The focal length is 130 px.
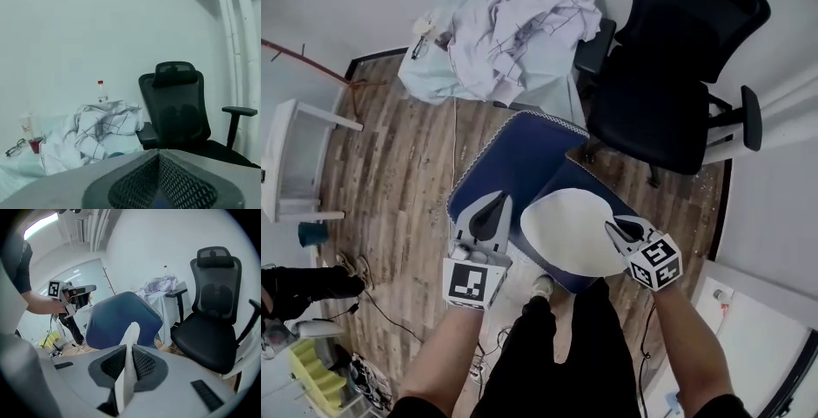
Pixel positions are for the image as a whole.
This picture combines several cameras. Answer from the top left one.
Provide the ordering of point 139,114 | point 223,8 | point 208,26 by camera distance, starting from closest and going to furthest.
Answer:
point 139,114 → point 223,8 → point 208,26

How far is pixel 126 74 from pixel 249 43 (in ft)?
2.89

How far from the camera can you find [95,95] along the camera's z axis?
0.94 metres

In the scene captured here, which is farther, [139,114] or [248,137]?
[248,137]

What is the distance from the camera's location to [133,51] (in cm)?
93.2

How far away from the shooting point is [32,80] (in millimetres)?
853

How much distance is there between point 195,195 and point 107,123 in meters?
0.51

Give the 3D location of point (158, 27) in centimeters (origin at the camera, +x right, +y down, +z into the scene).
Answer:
(21.1, -61.3, 93.0)

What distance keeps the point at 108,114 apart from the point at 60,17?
82.7 centimetres

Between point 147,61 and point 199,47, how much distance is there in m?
0.53

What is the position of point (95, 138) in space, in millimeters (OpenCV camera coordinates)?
(-119, 115, 453)

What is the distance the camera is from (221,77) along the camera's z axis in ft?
3.53

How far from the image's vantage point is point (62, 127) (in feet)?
1.63

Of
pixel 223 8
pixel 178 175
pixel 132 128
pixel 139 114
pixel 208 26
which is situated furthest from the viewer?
pixel 208 26

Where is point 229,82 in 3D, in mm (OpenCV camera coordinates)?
(781, -161, 859)

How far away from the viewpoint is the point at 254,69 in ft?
1.95

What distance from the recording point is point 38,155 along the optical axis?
0.44 m

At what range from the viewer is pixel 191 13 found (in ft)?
3.13

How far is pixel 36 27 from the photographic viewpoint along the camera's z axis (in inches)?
31.18

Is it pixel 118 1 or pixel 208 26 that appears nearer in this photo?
pixel 118 1

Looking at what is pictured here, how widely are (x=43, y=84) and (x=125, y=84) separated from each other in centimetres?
58.3

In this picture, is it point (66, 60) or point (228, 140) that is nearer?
point (228, 140)

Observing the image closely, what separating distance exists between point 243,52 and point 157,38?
2.134ft
